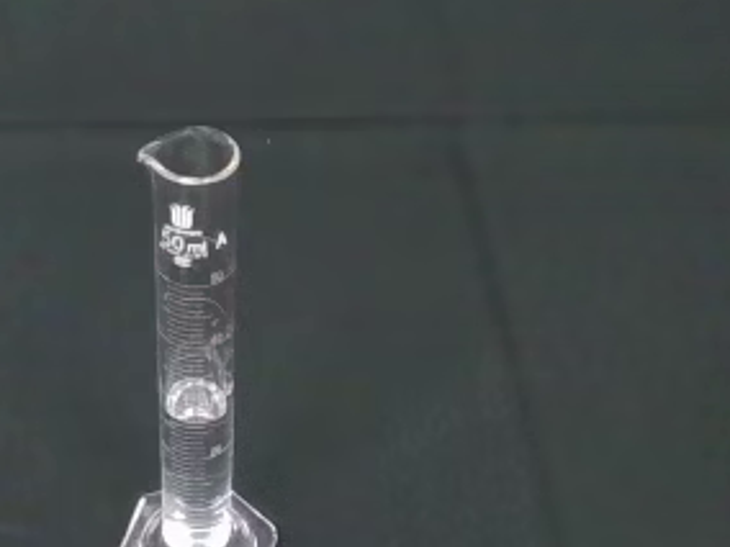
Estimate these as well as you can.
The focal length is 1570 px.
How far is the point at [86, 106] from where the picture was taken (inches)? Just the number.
31.5
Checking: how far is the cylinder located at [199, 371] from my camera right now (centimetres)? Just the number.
52.3
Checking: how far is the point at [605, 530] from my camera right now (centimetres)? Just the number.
63.0
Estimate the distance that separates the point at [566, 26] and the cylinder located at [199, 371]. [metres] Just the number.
0.430
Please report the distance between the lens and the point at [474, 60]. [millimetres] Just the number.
853
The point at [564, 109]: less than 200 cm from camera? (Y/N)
Y.
